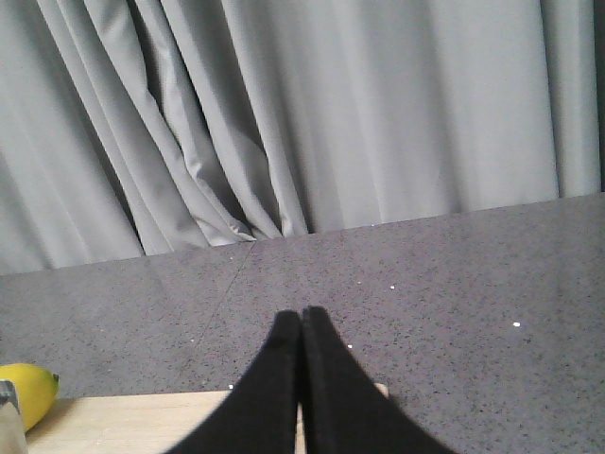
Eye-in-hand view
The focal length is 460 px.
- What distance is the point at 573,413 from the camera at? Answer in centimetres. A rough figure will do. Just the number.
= 33
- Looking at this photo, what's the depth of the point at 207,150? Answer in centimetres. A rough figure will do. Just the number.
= 66
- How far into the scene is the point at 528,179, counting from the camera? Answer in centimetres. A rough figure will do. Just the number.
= 61
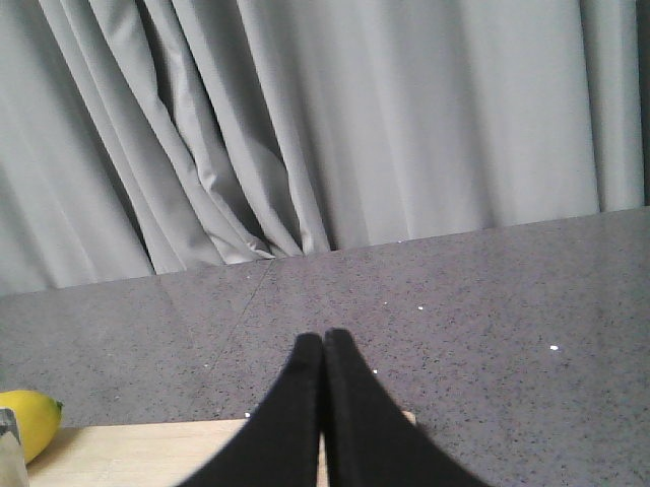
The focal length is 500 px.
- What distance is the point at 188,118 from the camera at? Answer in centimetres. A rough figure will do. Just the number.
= 63
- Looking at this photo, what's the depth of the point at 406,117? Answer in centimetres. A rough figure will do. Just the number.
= 60
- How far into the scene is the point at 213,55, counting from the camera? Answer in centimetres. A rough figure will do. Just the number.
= 59
